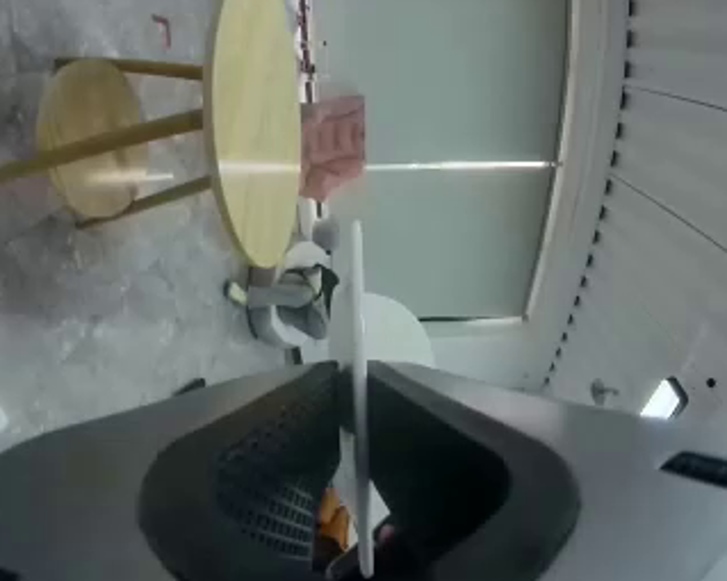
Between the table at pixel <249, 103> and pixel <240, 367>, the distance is 210.0 centimeters.
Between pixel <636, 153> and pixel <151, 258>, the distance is 305.3 centimeters.
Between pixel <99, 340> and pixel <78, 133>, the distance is 71.8 centimeters.
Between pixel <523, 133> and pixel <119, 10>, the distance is 275.1 centimeters.
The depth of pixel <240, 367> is 228.2 centimeters.
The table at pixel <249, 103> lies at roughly 45.5 centimeters from the camera.
